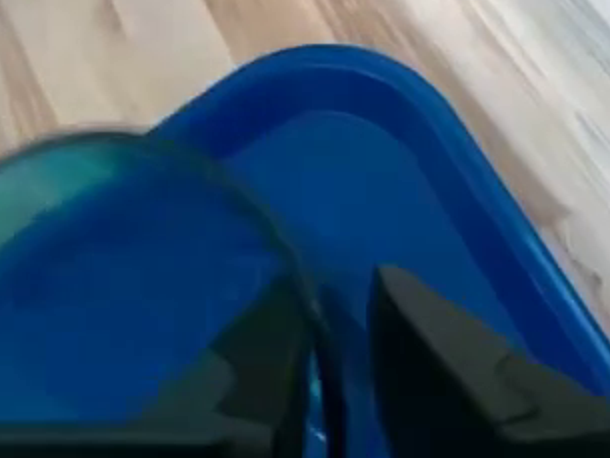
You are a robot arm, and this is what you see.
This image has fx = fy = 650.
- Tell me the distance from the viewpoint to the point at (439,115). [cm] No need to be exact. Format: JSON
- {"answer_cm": 23}
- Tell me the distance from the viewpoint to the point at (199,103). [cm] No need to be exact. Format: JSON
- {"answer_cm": 27}
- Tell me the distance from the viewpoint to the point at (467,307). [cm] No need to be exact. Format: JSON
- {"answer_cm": 24}
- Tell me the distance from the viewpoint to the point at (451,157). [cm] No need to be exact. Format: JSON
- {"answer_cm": 23}
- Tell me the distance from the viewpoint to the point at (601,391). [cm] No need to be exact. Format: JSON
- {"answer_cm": 20}
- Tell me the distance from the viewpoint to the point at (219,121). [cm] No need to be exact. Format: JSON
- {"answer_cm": 27}
